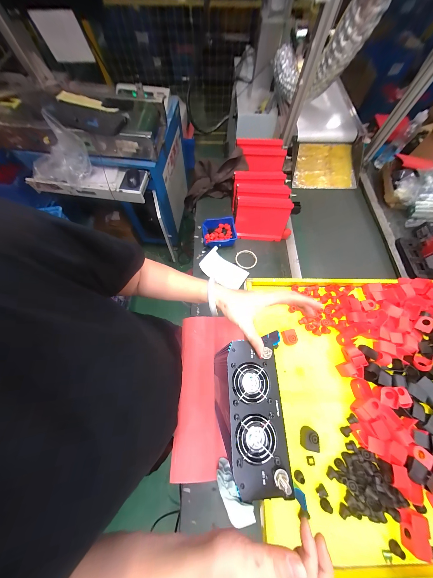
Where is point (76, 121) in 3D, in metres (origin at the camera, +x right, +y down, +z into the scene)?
(-0.586, -0.698, 0.761)

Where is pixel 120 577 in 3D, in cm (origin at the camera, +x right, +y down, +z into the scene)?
(-11.0, 33.0, 20.8)

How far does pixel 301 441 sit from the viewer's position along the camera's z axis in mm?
424

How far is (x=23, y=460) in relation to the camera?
0.447 ft

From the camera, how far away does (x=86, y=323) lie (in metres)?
0.183

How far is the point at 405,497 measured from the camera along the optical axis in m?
0.381

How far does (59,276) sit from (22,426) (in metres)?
0.121

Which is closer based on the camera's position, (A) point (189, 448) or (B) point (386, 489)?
(B) point (386, 489)

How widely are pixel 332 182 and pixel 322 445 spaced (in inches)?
41.12

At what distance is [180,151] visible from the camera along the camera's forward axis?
3.957 ft

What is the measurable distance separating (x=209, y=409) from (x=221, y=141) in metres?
2.190

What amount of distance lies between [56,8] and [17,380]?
3.846 ft

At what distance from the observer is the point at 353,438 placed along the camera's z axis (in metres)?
0.427

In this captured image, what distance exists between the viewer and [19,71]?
2.511 ft

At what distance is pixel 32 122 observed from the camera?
29.45 inches

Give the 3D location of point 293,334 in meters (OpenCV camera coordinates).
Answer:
(0.208, 0.124, 0.495)

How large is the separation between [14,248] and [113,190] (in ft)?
2.957

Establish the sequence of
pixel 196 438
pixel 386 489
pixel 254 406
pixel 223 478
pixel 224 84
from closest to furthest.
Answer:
pixel 254 406 → pixel 386 489 → pixel 223 478 → pixel 196 438 → pixel 224 84

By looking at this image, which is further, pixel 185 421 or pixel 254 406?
pixel 185 421

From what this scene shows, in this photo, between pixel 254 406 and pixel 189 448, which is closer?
pixel 254 406

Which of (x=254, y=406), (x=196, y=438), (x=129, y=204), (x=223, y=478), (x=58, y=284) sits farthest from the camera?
(x=129, y=204)

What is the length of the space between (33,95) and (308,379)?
4.839 ft

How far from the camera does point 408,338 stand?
1.593ft
